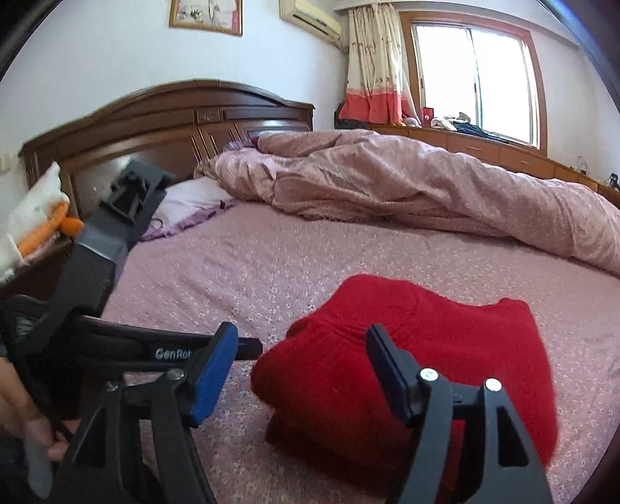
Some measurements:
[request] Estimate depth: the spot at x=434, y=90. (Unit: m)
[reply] roughly 1.752 m
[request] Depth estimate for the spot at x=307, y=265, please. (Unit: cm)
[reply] roughly 40.2 cm
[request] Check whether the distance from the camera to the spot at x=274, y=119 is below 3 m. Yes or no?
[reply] yes
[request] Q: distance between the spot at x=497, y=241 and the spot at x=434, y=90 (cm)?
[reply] roughly 252.8 cm
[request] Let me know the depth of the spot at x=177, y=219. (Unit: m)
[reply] roughly 0.646 m
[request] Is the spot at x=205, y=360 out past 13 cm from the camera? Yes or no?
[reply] no
